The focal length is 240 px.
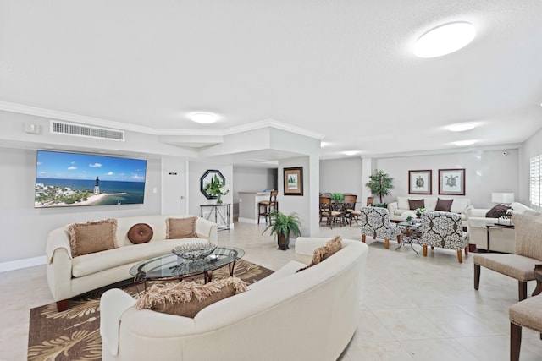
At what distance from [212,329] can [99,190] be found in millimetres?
4624

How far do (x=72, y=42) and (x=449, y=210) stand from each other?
8.65m

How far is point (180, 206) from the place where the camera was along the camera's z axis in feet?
19.7

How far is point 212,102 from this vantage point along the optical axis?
3170mm

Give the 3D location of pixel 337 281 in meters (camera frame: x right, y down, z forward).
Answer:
(0.43, 0.66, 1.55)

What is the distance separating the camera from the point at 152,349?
969mm

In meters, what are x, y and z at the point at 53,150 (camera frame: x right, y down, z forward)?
(-3.66, -0.51, 4.01)

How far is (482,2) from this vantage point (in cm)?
141

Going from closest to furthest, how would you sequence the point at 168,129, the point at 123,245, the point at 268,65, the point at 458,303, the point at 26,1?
the point at 26,1, the point at 268,65, the point at 458,303, the point at 123,245, the point at 168,129

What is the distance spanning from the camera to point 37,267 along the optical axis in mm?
3932

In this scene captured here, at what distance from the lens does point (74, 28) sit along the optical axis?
168 centimetres

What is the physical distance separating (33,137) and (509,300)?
21.5ft

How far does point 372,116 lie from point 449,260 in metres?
2.91

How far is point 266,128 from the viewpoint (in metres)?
4.13

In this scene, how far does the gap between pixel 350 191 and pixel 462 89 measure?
6.91 metres

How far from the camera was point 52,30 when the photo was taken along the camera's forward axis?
1695 millimetres

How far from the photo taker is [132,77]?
2.45m

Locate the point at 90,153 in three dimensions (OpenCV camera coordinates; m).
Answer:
(-3.29, -0.49, 4.34)

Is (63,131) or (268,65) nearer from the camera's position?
(268,65)

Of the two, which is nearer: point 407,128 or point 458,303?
point 458,303

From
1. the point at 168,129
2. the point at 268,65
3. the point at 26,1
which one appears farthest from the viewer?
the point at 168,129

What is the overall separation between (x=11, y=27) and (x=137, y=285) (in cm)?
280

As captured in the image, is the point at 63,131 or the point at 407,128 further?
the point at 407,128
